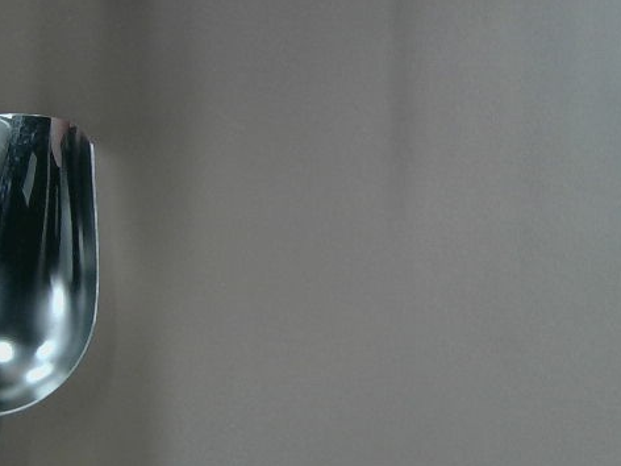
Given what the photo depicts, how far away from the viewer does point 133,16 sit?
316 mm

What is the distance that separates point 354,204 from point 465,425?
0.137m

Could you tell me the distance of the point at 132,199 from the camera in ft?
1.052

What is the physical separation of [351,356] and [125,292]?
0.128 m

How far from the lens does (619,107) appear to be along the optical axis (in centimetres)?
34.3

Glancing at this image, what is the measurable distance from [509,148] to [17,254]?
0.859 ft

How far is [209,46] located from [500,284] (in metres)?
0.204

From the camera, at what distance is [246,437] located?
0.333 m

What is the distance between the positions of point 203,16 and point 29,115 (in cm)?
10.6

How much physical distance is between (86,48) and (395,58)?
0.165 metres

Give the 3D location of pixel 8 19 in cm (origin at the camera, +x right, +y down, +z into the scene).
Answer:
(-15.9, -11.3, 30.9)

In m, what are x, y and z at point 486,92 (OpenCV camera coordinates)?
(0.095, -0.076, 0.336)

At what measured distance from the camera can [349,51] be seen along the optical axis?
1.075 feet

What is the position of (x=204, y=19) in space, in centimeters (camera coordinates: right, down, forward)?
(-5.6, -11.4, 31.9)

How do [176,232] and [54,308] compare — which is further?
[176,232]

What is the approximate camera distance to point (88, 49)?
1.031 feet

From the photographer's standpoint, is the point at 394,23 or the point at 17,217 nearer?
the point at 17,217

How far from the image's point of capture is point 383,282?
0.336 meters

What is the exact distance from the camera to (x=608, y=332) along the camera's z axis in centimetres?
35.0

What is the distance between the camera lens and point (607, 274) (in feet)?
1.141
